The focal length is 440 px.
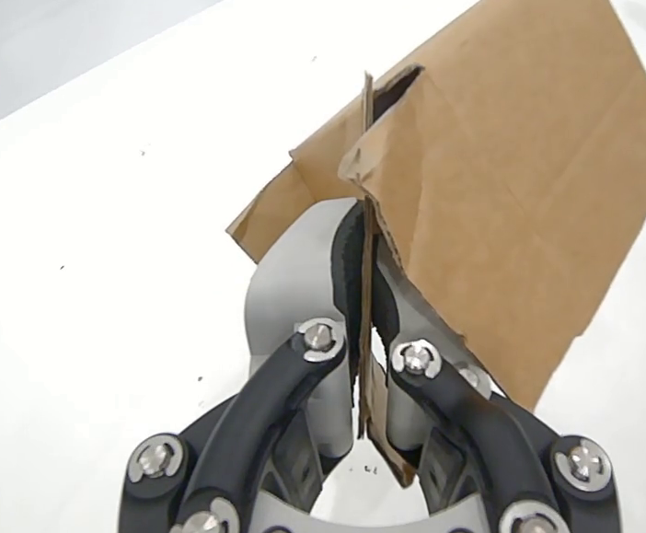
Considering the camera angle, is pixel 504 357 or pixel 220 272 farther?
pixel 220 272

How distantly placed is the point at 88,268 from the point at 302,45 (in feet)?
0.915

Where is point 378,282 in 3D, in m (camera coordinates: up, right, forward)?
(-0.004, 0.014, 0.107)

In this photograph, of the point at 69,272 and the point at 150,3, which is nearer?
the point at 69,272

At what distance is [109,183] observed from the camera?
0.361 metres

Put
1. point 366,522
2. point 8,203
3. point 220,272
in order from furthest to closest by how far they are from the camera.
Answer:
point 8,203
point 220,272
point 366,522

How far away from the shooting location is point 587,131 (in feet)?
0.358

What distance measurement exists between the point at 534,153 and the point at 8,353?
336 millimetres

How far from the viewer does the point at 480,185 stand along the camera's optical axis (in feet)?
0.325

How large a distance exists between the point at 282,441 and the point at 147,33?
177.0 cm

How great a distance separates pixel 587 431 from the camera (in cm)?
24.1

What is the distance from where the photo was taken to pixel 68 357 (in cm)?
29.7

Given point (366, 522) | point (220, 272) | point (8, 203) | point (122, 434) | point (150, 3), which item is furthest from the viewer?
point (150, 3)

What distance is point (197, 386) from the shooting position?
0.280 m

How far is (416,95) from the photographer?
0.094 meters

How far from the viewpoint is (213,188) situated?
0.350 m

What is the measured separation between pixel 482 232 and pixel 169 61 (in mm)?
422

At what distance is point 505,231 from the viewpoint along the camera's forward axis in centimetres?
10.3

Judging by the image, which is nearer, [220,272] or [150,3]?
[220,272]

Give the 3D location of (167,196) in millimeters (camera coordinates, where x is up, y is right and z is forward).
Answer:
(54, -120, 350)

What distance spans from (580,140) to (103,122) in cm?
39.7

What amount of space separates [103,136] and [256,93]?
0.136m

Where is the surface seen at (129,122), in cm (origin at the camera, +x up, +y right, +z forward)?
(12.5, -16.9, 39.2)
